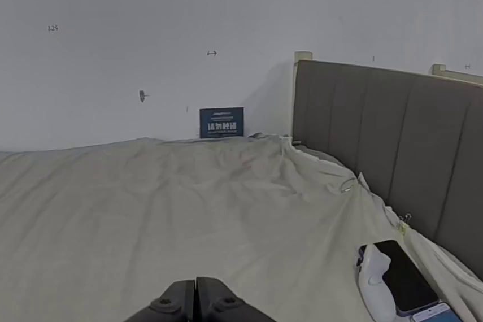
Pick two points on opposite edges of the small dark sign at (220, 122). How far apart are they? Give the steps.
Actual span ~ 17.4 cm
Endpoints: (200, 124), (243, 121)
Span in pixels = sqrt((243 - 200)**2 + (124 - 121)**2) = 43 px
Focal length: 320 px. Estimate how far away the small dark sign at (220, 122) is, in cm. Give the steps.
Distance = focal length * actual span / span in pixels = 320 * 17.4 / 43 = 129.5 cm
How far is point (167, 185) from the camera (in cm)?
81.0
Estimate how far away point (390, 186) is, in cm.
60.4
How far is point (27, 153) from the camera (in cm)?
108.8
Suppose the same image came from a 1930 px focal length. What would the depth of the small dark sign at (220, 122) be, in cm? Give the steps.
Distance = focal length * actual span / span in pixels = 1930 * 17.4 / 43 = 781.0 cm
